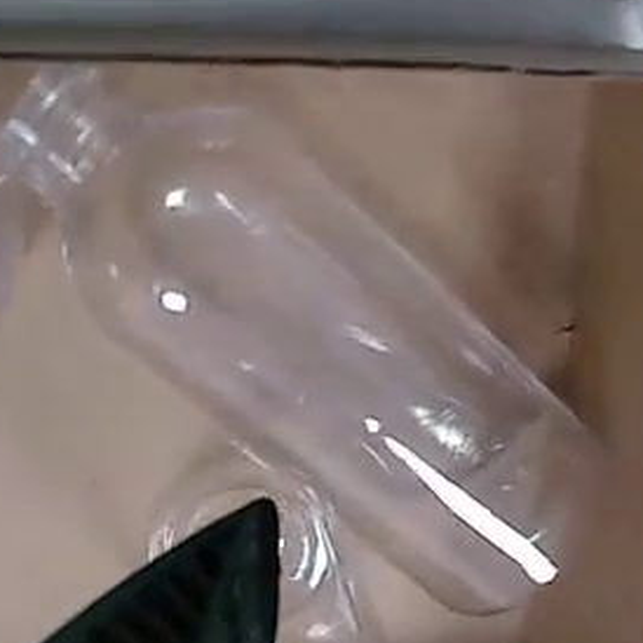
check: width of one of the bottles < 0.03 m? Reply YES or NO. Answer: NO.
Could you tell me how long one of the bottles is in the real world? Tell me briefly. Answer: Best guess, 0.119 m.
